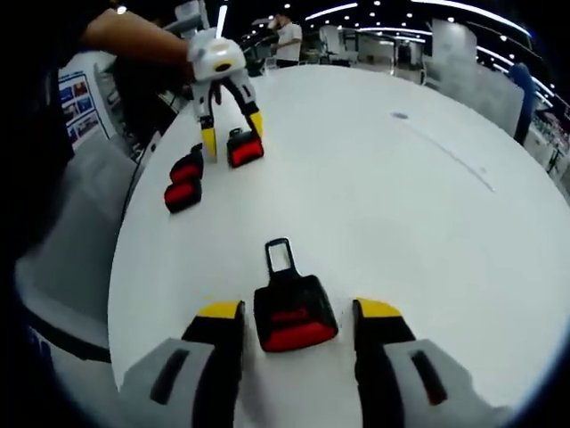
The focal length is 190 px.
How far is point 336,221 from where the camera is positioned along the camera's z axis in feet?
0.55

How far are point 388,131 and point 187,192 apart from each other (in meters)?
0.32

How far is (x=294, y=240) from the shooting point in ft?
0.54

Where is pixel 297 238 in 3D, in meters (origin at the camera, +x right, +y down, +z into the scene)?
(0.005, 0.018, 0.165)

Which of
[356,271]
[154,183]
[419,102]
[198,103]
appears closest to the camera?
[356,271]

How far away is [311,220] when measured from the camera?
0.17 meters

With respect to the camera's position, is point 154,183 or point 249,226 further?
point 154,183

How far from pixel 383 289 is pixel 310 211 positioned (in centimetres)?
9.8

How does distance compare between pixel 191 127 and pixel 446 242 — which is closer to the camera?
pixel 446 242

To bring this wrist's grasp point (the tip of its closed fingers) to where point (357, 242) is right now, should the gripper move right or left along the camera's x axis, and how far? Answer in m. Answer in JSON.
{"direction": "right", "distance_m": 0.052}

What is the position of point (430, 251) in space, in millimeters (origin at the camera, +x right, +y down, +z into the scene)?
(122, 29, 130)

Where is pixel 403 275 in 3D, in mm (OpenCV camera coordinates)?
(88, 45, 125)

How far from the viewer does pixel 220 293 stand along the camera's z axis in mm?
143

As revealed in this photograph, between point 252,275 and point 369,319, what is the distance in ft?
0.33

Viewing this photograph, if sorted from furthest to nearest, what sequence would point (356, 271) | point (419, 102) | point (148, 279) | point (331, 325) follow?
point (419, 102)
point (148, 279)
point (356, 271)
point (331, 325)

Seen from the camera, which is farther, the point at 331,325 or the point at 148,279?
the point at 148,279

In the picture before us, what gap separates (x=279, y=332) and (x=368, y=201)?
14.5 centimetres

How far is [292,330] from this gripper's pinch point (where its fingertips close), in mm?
37

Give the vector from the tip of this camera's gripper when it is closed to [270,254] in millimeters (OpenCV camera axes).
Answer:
(-22, -31, 32)

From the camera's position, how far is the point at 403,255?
0.14 metres

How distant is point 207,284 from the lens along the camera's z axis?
14.9cm

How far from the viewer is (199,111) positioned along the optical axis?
229 millimetres

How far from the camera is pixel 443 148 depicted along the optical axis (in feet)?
0.71

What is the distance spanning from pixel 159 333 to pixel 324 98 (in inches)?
21.23

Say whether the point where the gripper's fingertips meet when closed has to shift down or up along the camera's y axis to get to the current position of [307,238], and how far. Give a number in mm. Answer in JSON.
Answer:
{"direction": "up", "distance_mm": 44}

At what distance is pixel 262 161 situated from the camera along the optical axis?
0.25 metres

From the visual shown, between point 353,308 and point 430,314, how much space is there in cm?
6.5
